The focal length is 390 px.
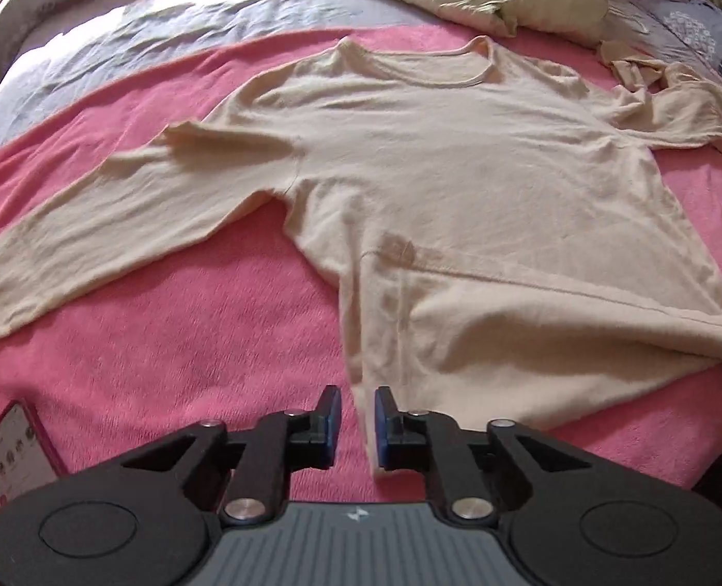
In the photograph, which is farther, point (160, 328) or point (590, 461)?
point (160, 328)

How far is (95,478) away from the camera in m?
0.057

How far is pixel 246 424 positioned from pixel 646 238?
0.380 m

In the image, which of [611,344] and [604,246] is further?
[604,246]

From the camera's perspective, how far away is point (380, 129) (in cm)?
34.3

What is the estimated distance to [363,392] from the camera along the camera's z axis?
0.722 ft

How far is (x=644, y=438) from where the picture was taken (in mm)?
206

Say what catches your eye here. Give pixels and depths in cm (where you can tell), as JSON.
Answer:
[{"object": "red case", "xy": [17, 455]}, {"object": "cream long-sleeved shirt", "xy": [452, 175], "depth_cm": 31.8}, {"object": "pink blanket", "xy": [178, 357], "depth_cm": 22.9}, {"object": "small crumpled cream garment", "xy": [633, 67]}]

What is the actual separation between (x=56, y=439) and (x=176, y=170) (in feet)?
0.805

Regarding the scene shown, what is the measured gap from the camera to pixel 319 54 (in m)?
0.400

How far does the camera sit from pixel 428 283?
0.258m

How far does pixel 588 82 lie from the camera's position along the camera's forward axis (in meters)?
0.431

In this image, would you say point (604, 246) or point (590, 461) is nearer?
point (590, 461)

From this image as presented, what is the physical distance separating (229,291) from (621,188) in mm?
385

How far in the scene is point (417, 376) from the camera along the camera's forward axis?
0.228m

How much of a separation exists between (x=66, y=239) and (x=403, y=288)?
29.4cm

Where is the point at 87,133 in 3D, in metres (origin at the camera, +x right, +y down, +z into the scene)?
(-0.318, -0.188, 0.337)

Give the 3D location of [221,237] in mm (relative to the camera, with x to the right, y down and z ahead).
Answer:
(-104, -42, 275)
